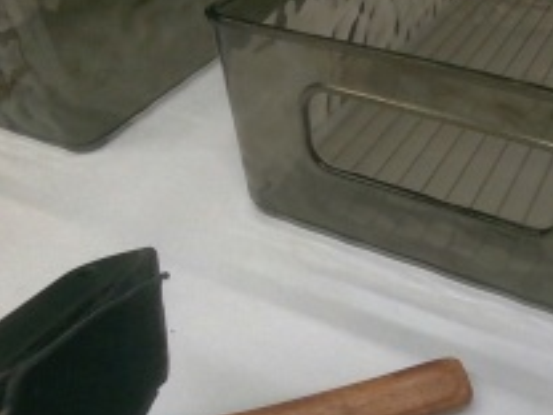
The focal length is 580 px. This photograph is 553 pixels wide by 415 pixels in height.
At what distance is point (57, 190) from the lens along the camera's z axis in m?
0.259

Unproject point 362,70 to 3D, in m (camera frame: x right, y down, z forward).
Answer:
(0.024, -0.037, 0.157)

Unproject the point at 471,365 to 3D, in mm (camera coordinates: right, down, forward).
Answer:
(58, 47, 163)

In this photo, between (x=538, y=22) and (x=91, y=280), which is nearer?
(x=91, y=280)

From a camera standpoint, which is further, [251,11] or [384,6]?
[384,6]

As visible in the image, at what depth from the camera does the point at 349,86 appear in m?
0.164

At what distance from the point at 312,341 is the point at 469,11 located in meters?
0.252

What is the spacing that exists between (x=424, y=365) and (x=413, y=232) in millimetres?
47

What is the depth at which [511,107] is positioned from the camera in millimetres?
137

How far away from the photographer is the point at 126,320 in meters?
0.075

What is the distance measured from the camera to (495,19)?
0.331m

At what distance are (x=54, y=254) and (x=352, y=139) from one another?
0.124 meters

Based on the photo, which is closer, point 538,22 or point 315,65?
point 315,65

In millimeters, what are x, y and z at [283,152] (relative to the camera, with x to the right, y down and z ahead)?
(3, -18, 199)

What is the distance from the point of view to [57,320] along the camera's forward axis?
67 millimetres

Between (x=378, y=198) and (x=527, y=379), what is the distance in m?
0.073

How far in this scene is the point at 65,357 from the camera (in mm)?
65

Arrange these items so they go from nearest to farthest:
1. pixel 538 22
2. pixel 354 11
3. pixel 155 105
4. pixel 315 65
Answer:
1. pixel 315 65
2. pixel 354 11
3. pixel 155 105
4. pixel 538 22

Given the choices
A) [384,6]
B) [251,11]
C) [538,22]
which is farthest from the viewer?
[538,22]

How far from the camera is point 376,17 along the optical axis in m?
0.277

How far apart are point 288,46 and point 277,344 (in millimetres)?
89

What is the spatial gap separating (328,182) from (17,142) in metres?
0.164

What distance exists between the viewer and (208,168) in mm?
256
